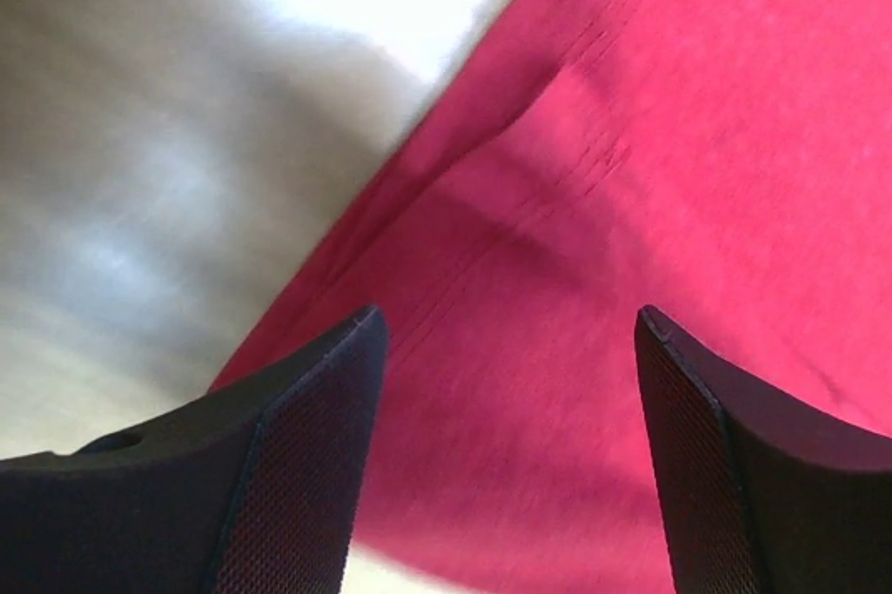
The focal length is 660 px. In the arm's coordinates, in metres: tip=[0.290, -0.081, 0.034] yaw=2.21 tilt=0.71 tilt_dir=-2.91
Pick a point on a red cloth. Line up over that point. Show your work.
Red cloth: at (762, 111)
Going straight down, the gripper lands at: (483, 294)
Error right in the picture ≈ 0.082 m
Error up in the picture ≈ 0.045 m
Picture right, in the arm's axes = (cos(yaw), sin(yaw)) = (cos(2.21), sin(2.21)) = (-0.597, 0.803)
Picture up, in the arm's axes = (-sin(yaw), cos(yaw)) = (-0.803, -0.597)
Move = error right · picture right + error up · picture up = 0.082 · (-0.597, 0.803) + 0.045 · (-0.803, -0.597) = (-0.085, 0.039) m
Target = tip + move = (0.290, -0.081) + (-0.085, 0.039) = (0.205, -0.042) m
Length of the move = √((-0.085)² + 0.039²) = 0.094 m
Lined up already (within 0.02 m)? 0.094 ≥ 0.02, so no
